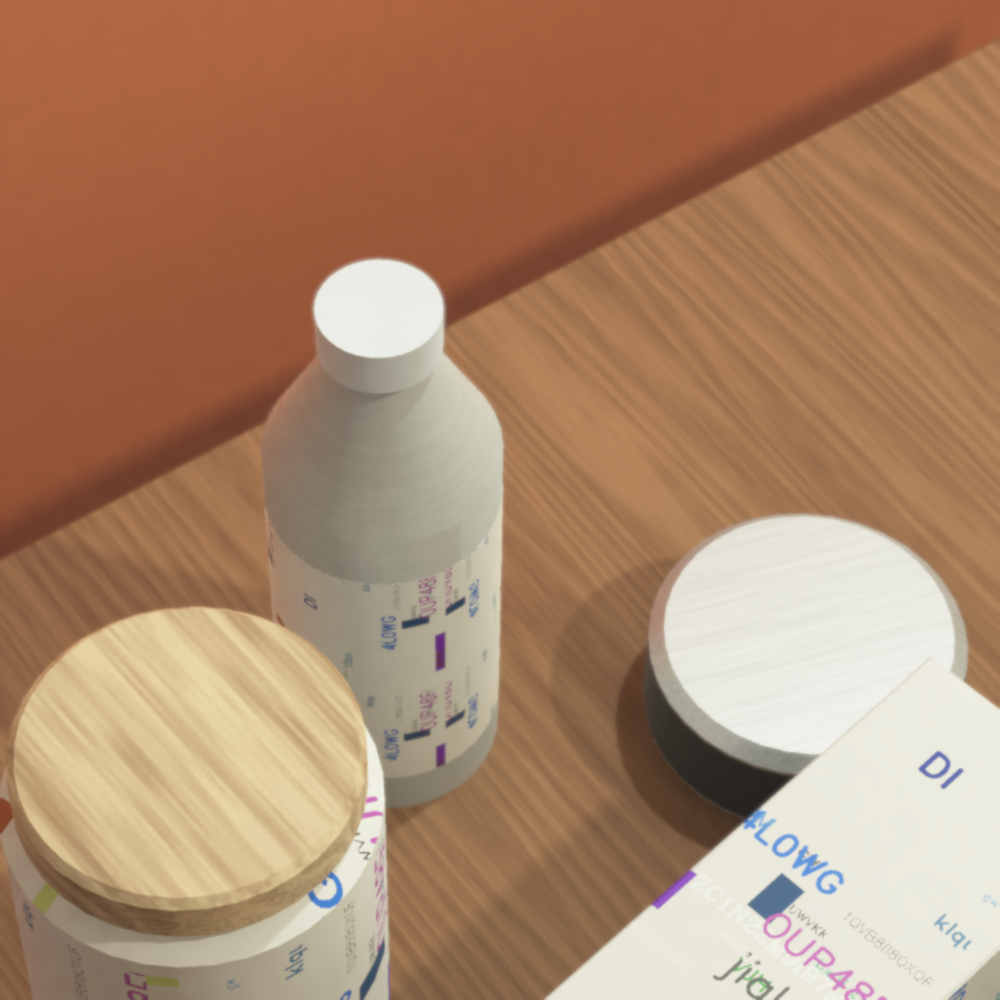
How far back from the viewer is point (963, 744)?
0.809 metres

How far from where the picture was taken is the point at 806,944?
0.775 metres

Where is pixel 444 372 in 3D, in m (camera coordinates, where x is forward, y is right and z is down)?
(0.803, -0.013, -0.030)

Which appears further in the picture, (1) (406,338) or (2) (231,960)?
(1) (406,338)

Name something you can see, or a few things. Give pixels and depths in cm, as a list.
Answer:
- bottle (392, 525): 80.7 cm
- can (785, 648): 89.3 cm

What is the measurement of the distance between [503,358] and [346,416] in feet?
0.678

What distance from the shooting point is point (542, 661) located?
3.057 feet

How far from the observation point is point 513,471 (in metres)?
0.972

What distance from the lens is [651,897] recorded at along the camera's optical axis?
88.7cm

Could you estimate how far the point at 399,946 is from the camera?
87.7cm

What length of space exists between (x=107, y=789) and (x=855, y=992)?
0.176 meters

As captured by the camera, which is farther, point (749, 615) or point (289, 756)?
point (749, 615)

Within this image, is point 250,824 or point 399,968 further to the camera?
point 399,968

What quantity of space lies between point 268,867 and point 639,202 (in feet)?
2.136

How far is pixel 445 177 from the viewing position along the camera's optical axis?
1.246 m

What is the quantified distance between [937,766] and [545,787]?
0.452ft

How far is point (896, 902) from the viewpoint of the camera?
78.3cm

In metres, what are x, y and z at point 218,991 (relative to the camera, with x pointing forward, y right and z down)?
(0.741, -0.062, 0.108)
